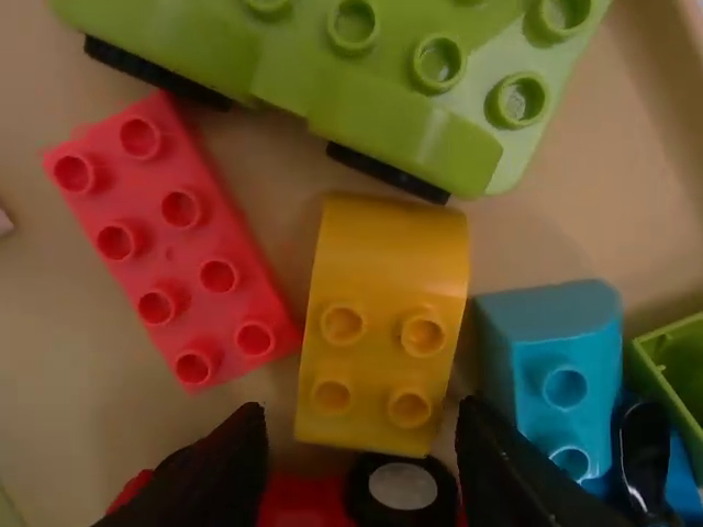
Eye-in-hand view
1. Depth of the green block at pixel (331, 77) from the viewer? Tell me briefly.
Looks like 0.075 m.
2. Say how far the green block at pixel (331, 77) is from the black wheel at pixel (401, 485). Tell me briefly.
Best guess: 0.089 m.
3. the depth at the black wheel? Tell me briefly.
I'd estimate 0.100 m.
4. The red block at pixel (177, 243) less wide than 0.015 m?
No.
